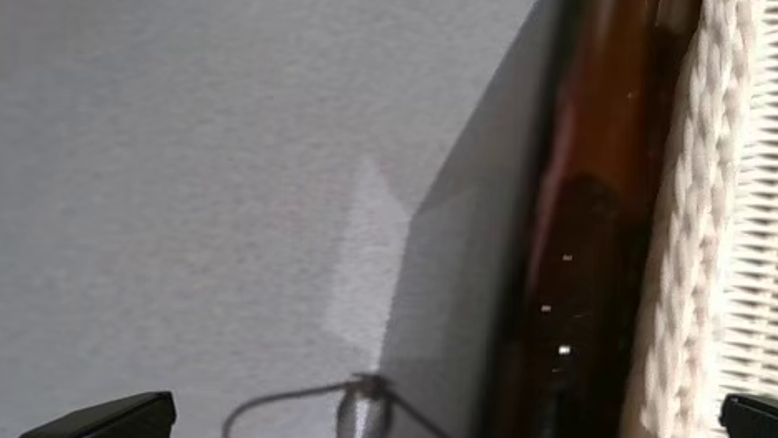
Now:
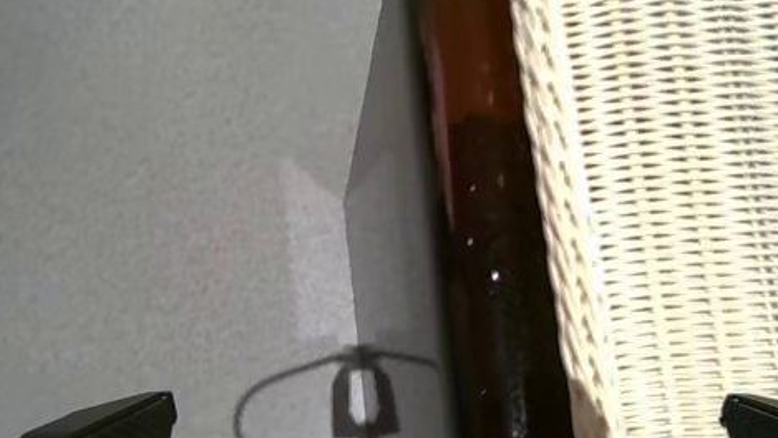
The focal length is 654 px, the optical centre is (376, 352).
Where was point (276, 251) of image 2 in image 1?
[326, 246]
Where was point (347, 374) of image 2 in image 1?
[353, 402]
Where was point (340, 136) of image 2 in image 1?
[431, 153]
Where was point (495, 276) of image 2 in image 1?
[564, 350]
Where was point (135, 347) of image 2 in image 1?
[150, 295]
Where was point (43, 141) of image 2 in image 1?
[133, 61]
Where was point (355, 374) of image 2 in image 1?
[362, 404]
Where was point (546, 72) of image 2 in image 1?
[721, 124]
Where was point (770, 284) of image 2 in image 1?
out of view
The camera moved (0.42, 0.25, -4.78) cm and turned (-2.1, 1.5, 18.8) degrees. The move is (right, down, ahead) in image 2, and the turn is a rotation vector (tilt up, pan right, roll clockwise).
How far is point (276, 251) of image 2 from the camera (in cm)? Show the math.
Match in image 1: (326, 246)
Lens distortion: small
With the camera's turn undone = (326, 246) rotated by (2.1, -1.5, -18.8) degrees = (273, 246)
Disparity in y = 246 - 251 = -5 px, too small to triangulate
Depth ≈ 63.9 cm
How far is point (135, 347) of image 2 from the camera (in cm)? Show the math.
Match in image 1: (150, 295)
Lens distortion: small
With the camera's turn undone = (150, 295) rotated by (2.1, -1.5, -18.8) degrees = (120, 350)
Disparity in x = 120 - 135 = -15 px
Pixels from centre = 120 - 376 = -256 px
Depth = (focal length * move right - pixels from centre * move ahead) / disparity = (654 * 0.42 - (-256) * (-4.78)) / (-15) = (274.68 - 1223.68) / (-15) = -949 / (-15) = 63.3 cm
